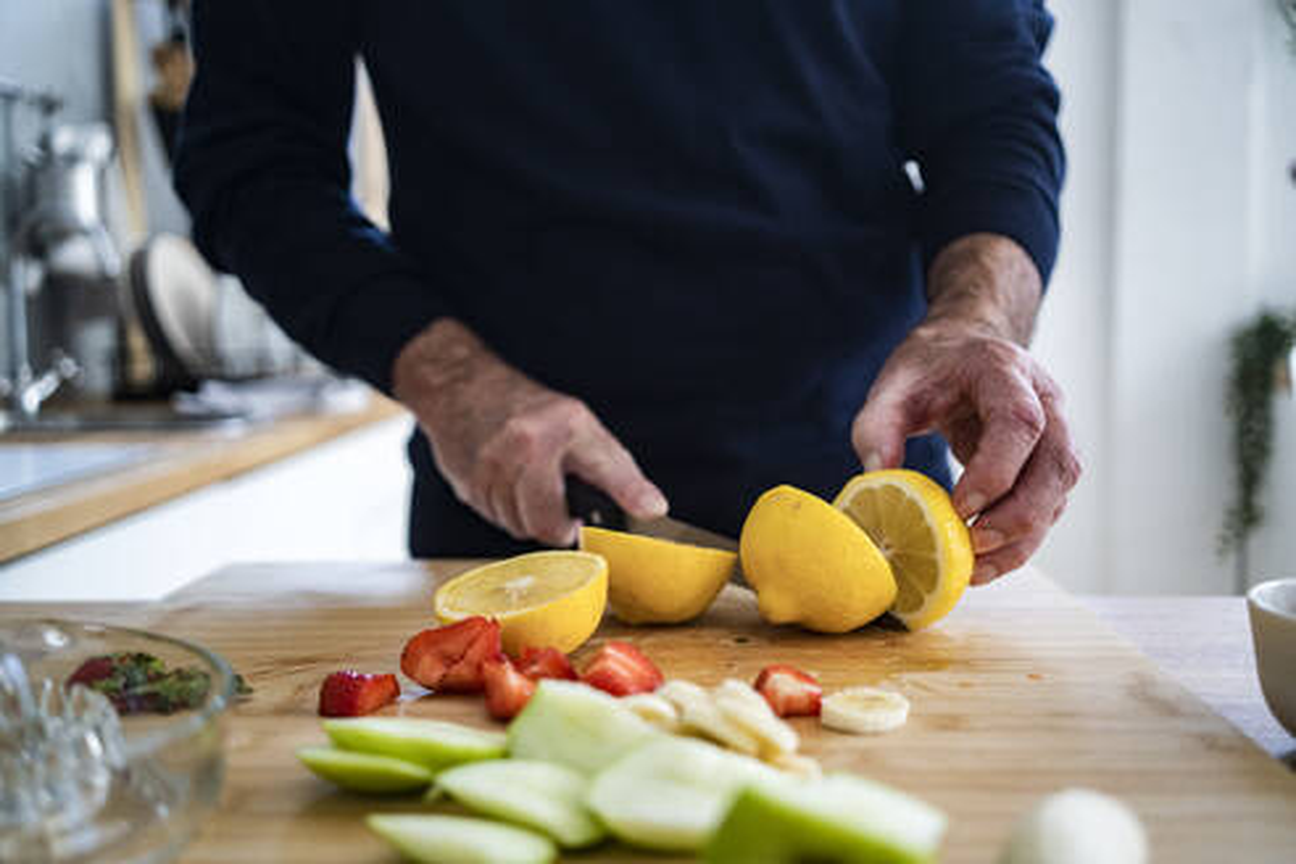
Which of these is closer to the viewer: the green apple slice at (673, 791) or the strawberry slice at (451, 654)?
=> green apple slice
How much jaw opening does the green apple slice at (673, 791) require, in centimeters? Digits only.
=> 3.5
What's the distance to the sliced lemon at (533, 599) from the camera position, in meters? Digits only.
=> 0.726
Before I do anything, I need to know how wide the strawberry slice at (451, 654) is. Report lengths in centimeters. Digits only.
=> 2.6
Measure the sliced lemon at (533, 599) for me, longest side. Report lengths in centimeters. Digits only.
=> 7.0
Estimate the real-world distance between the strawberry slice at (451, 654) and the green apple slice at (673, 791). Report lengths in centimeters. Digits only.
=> 15.1
